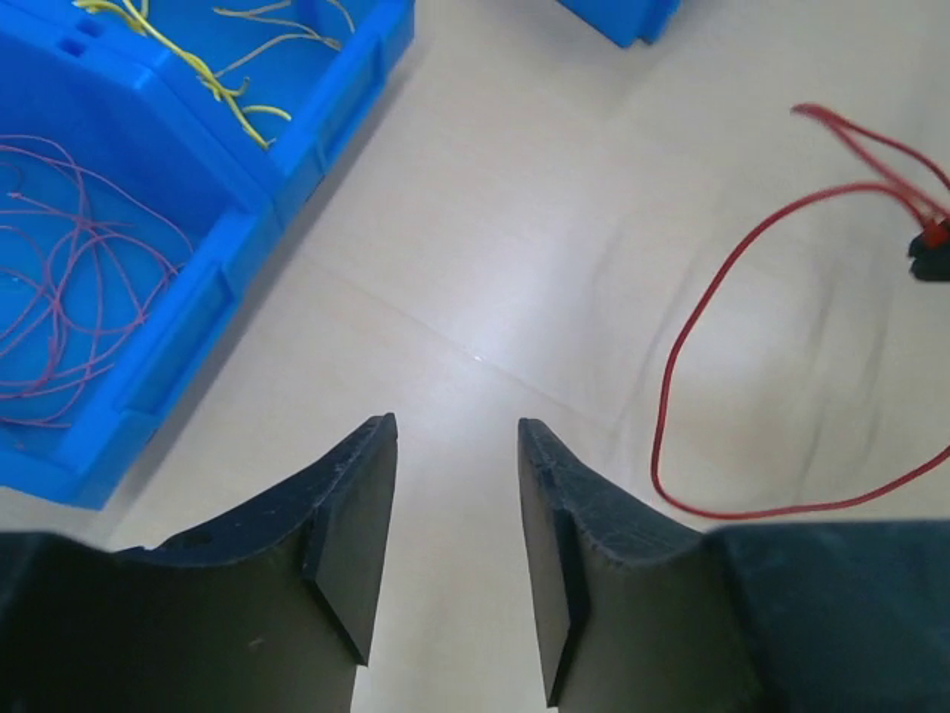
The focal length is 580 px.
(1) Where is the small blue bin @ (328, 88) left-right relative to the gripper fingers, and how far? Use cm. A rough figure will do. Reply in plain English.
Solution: Best guess: 7 centimeters left.
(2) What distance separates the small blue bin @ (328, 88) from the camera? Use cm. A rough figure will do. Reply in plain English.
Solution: Its depth is about 29 centimeters.
